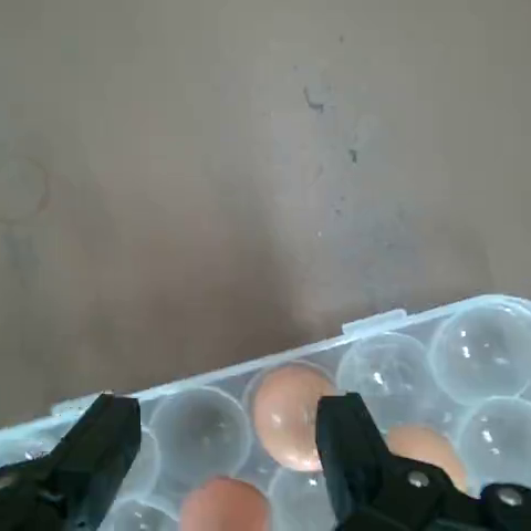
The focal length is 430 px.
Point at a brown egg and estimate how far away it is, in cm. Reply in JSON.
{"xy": [289, 393], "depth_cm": 19.4}
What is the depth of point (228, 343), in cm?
23.5
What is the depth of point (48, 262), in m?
0.235
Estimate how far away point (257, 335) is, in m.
0.234
